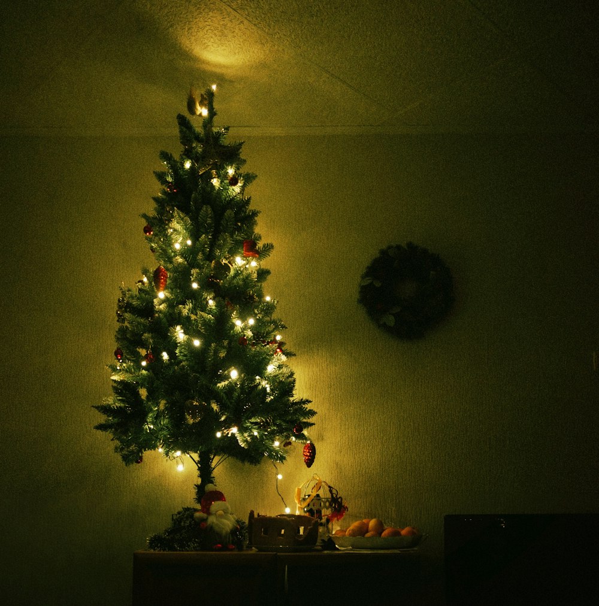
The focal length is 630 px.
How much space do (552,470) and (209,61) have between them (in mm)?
2681

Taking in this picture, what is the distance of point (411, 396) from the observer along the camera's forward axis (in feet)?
11.1

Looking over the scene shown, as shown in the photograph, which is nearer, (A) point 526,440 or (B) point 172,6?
(B) point 172,6

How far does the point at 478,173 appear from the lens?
3.59 m

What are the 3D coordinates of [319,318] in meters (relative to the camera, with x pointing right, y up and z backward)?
(0.11, -0.09, -3.47)

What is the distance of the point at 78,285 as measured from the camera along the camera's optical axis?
350cm

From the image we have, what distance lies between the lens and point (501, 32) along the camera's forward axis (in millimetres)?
2768

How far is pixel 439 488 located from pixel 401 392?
20.8 inches

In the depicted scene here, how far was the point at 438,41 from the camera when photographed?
9.28ft

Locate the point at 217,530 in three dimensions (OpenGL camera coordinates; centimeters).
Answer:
(-33, -93, -256)

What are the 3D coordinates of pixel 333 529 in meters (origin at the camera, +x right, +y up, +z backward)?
(0.18, -1.15, -3.19)

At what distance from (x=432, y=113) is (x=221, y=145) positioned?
1.27 meters

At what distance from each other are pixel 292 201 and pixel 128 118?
1025 millimetres

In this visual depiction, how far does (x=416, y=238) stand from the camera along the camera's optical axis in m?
3.54

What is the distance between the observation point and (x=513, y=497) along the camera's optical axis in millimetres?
3254

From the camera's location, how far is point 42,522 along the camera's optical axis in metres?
3.25

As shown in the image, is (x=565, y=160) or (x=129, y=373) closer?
(x=129, y=373)

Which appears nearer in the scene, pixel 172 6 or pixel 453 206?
pixel 172 6

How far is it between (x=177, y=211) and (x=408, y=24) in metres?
1.29

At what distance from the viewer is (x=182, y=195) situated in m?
2.88

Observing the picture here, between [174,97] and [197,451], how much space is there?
183 centimetres
